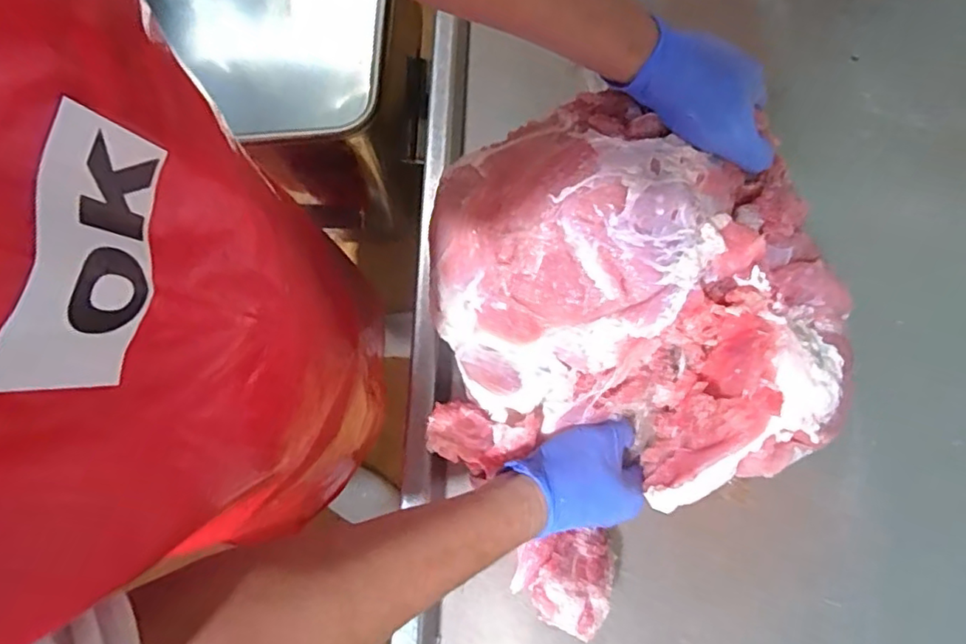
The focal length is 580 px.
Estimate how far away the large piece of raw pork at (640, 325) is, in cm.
45.9
